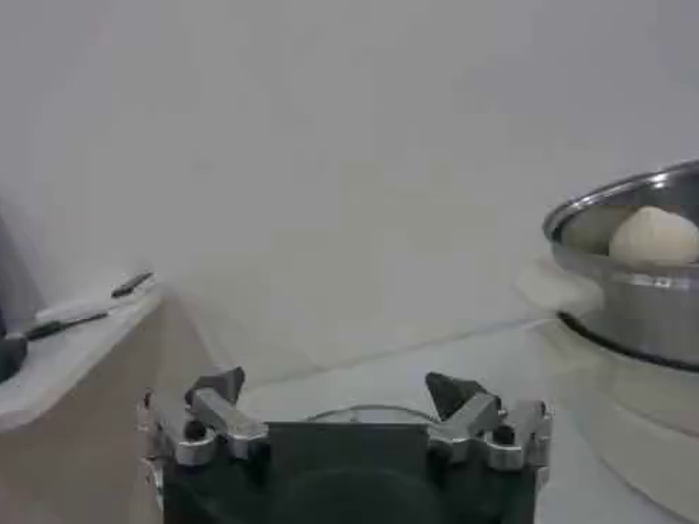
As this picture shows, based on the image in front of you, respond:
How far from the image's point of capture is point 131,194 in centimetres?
71.6

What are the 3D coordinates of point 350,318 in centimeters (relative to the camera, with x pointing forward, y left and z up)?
(76.2, -0.1, -9.1)

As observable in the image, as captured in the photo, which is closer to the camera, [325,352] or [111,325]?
[111,325]

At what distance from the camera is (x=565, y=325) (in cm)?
41.7

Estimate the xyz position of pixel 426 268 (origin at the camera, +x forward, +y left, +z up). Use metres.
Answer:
(0.738, -0.117, -0.010)

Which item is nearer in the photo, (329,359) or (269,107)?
(269,107)

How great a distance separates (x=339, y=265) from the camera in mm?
740

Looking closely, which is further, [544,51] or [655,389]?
[544,51]

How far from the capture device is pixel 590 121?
2.221 feet

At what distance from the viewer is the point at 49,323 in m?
0.64

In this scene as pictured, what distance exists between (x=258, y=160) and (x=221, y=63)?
0.480 ft

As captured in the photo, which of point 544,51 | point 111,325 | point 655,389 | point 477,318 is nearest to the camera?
point 655,389

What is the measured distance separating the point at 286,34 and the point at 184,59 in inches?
6.06

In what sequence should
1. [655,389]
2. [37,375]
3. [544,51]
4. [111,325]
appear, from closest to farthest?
[655,389] < [37,375] < [111,325] < [544,51]

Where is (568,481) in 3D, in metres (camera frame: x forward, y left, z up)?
(0.450, -0.203, -0.205)

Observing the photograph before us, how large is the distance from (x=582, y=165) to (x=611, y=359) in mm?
410

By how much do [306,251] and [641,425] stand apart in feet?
1.58

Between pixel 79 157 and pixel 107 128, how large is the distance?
6.7cm

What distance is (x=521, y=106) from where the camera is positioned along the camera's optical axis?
0.67m

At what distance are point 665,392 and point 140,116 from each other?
708 mm

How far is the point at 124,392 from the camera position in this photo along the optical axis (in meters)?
0.81

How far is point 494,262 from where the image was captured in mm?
734

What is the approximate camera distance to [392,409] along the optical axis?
627mm
